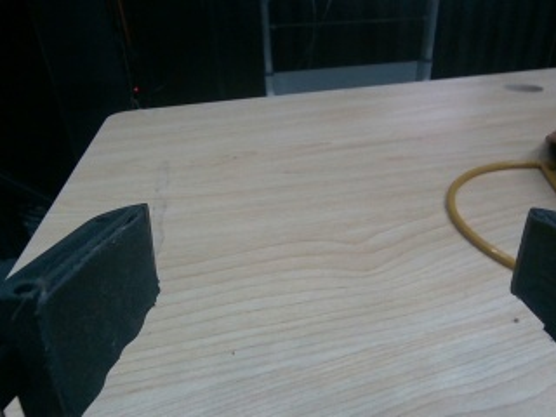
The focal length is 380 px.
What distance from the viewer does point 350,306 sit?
0.182 meters

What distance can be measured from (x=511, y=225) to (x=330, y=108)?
290 millimetres

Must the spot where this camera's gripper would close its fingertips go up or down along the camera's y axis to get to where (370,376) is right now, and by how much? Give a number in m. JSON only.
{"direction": "down", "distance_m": 0.060}

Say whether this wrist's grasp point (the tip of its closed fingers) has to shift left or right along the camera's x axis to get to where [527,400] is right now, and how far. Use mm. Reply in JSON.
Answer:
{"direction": "right", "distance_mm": 76}

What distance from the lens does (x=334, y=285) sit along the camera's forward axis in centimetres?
19.6

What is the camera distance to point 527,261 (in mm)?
84

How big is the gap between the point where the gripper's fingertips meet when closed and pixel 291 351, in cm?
7.4

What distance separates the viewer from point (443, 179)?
0.288 m

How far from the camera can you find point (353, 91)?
539mm

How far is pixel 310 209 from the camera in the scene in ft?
0.863

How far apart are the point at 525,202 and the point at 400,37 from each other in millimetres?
1951

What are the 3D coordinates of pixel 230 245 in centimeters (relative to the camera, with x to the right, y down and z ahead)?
(-2.9, 2.3, 23.4)

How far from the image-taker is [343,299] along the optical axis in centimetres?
18.6

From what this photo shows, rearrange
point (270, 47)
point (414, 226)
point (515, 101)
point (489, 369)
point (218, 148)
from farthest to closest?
point (270, 47) > point (515, 101) > point (218, 148) > point (414, 226) > point (489, 369)

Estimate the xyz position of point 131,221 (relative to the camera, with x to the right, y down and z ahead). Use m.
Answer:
(-0.031, 0.003, 0.082)

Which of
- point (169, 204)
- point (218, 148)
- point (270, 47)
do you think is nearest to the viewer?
point (169, 204)

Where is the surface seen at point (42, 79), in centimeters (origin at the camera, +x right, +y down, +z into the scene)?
(-70.1, -38.7, 116.1)

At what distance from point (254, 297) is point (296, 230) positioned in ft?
0.211

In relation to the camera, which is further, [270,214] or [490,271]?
[270,214]

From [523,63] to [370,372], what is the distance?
279.0 cm

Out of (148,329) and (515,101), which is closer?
(148,329)

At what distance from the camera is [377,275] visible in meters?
0.199

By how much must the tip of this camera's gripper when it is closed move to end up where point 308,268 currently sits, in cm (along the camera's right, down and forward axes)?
(0.1, 2.6, 9.7)

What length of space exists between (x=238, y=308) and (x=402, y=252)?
0.321 ft

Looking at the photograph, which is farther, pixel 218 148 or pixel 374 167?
pixel 218 148

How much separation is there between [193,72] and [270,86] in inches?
13.82

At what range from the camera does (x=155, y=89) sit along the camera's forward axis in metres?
1.881
